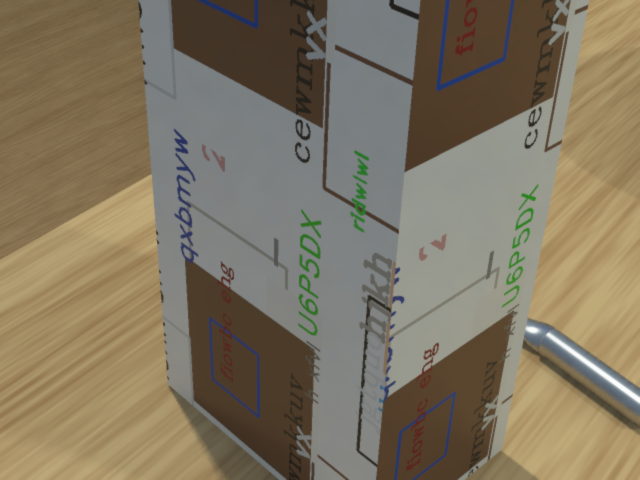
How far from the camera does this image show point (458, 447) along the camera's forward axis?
0.303m

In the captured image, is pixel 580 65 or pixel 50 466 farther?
pixel 580 65

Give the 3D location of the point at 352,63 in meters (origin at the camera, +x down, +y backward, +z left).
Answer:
(-0.038, -0.216, -0.007)

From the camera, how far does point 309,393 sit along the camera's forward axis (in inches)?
11.09

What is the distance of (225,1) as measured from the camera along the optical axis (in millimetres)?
240

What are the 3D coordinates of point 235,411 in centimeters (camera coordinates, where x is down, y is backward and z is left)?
(5.4, -31.9, 2.7)

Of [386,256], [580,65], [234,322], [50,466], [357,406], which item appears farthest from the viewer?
[580,65]

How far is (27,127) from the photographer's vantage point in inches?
80.73

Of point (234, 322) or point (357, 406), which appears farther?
point (234, 322)

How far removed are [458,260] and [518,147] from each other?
31 mm

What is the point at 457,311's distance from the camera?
26.3 cm

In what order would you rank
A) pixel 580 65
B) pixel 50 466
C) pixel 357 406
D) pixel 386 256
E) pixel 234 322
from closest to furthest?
pixel 386 256 → pixel 357 406 → pixel 234 322 → pixel 50 466 → pixel 580 65

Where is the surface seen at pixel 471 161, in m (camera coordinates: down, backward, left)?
(-0.018, -0.235, -0.035)

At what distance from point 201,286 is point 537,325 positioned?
0.133 metres

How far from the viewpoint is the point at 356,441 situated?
0.273 m

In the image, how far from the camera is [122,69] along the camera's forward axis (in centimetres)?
227.8

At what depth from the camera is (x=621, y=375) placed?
345 millimetres

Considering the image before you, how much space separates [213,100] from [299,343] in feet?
0.228

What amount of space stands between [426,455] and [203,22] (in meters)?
0.136

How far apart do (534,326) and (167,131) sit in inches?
6.32

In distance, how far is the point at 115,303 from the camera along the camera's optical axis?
1.262 ft

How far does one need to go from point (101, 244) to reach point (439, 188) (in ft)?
0.720

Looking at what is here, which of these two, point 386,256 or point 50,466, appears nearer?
point 386,256
